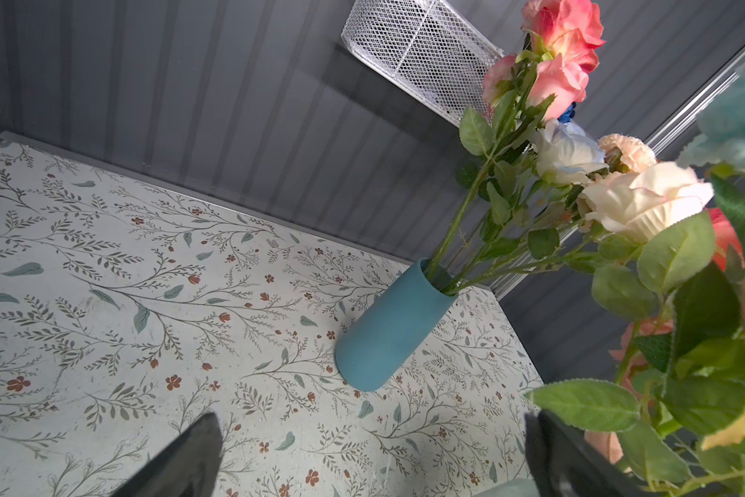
- Keeping the vase near (389, 332) visible while masking the pink bloom near (563, 80), from which side of the image should a card slide in: right or left? Format: JSON
- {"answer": "right"}
- If I tell a helper to swap the pink bloom near (563, 80) with the vase near (389, 332), in which direction would they carry the pink bloom near (563, 80) across the image, right or left? Format: JSON
- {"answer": "left"}
